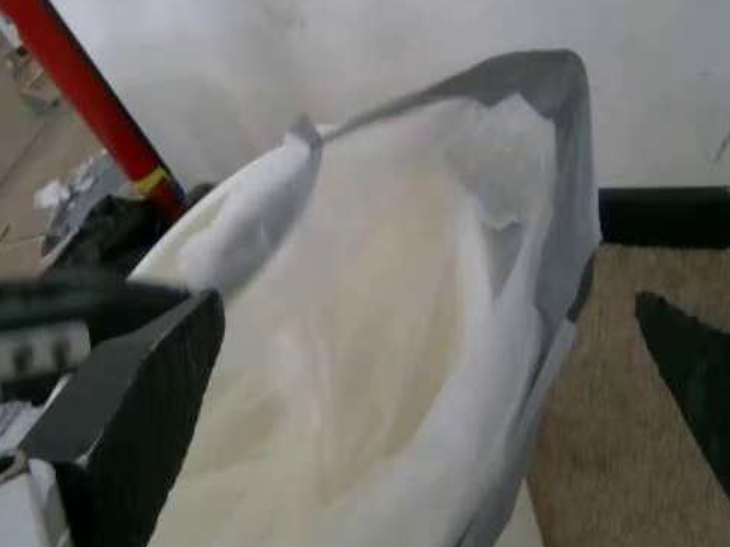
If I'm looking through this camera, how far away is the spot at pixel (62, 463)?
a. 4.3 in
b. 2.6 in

b.

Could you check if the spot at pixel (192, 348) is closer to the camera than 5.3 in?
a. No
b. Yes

b.

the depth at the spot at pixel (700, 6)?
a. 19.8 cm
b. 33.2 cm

b.

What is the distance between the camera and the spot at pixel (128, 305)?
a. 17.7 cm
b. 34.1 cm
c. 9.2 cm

a.

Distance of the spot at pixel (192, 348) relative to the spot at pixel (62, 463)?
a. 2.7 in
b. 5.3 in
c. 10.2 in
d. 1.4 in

d.

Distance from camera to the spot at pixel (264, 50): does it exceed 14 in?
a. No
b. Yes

b.

